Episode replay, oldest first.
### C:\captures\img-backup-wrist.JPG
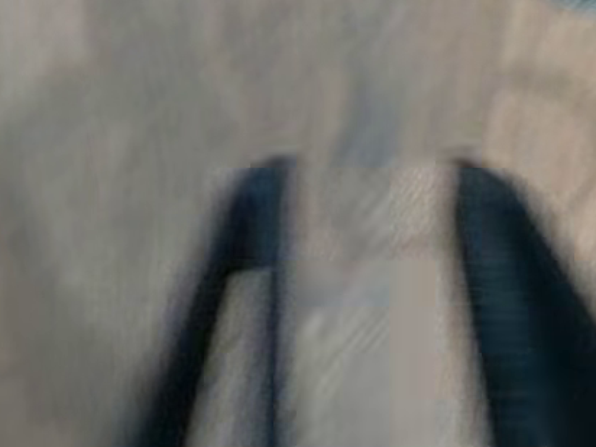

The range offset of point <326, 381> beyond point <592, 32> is 8.8 cm.
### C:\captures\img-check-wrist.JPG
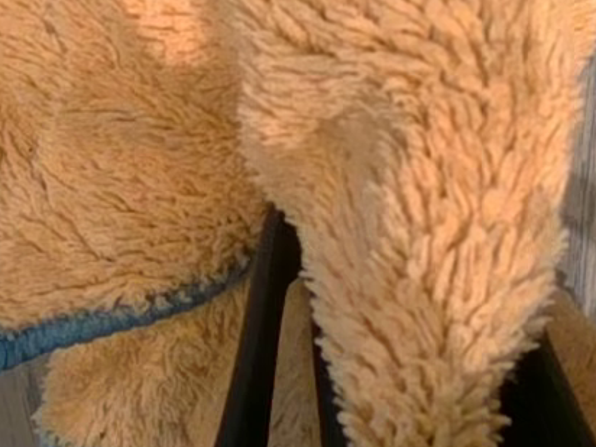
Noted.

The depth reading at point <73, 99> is 11.9 cm.
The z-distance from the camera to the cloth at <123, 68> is 11.7 cm.
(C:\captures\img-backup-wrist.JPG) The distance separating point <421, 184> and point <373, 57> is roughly 4.8 cm.
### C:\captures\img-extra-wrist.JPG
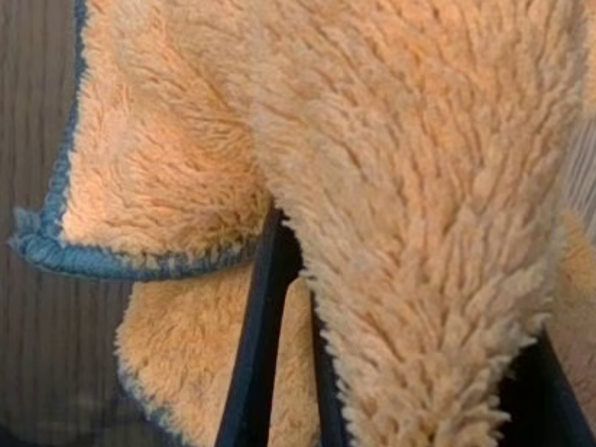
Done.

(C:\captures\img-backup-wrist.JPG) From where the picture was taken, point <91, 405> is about 36.2 cm away.
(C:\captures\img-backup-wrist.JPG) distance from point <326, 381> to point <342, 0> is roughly 15.4 cm
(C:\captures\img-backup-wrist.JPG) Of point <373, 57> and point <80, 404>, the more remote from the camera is point <80, 404>.
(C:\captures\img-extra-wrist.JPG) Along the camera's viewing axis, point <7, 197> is 49.2 cm out.
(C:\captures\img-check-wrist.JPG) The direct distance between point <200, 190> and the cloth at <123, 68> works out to 1.9 cm.
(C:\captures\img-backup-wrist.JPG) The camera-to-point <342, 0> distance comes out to 25.9 cm.
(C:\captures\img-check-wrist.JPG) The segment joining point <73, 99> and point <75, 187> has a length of 1.2 cm.
